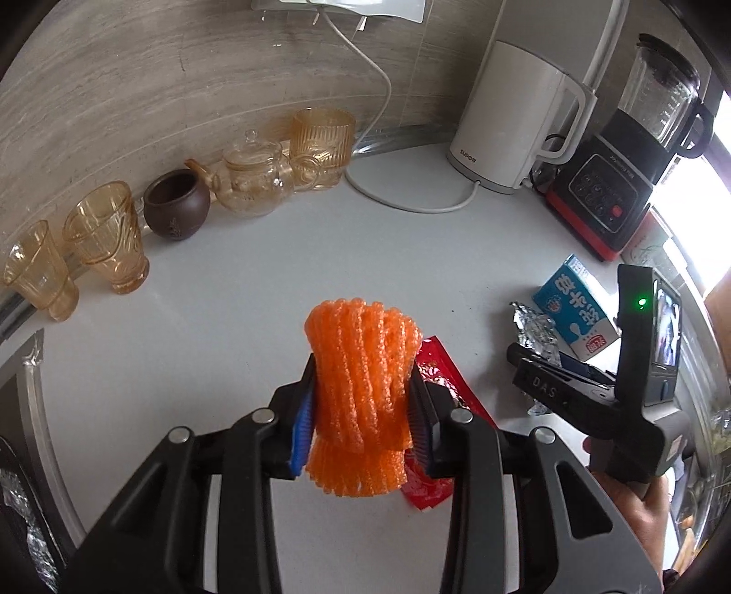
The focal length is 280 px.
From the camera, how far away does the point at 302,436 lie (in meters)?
0.07

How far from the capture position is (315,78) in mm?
258

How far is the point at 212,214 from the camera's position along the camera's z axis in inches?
10.81

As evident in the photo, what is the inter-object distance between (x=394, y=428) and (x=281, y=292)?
170mm

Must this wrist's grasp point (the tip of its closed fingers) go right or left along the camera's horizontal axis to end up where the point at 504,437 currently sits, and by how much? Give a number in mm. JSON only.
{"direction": "right", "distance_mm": 44}

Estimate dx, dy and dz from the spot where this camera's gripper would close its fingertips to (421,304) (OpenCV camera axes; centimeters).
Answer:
(5.6, -2.8, 12.2)

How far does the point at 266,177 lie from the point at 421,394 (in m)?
0.25

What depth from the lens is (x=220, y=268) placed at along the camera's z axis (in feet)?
0.78

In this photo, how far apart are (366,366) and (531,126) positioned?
435mm

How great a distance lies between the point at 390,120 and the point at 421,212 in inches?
7.66

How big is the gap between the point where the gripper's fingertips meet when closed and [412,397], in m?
0.04

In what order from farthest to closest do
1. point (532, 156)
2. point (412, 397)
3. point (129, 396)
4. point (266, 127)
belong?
1. point (532, 156)
2. point (266, 127)
3. point (129, 396)
4. point (412, 397)

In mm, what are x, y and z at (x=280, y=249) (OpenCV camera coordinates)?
(-77, -46, 262)

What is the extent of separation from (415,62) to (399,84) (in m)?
0.05

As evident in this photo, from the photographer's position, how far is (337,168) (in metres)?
0.31

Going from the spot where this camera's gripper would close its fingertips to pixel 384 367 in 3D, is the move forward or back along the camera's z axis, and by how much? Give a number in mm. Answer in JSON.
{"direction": "back", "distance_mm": 30}

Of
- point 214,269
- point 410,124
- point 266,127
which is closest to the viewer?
point 214,269

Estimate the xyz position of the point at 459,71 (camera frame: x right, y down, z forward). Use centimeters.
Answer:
(18.4, -41.7, 37.1)

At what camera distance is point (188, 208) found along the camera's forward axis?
8.67 inches

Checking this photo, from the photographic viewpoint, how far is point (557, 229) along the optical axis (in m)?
0.40

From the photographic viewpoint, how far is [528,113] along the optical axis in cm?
29.3

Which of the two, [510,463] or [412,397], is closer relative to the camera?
[510,463]

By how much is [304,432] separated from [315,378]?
2.6 cm

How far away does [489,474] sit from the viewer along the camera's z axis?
5.1 centimetres

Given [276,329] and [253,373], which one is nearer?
[253,373]

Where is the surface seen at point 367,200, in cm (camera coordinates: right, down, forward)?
(0.8, -11.8, 32.8)

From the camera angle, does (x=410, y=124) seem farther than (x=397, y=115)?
Yes
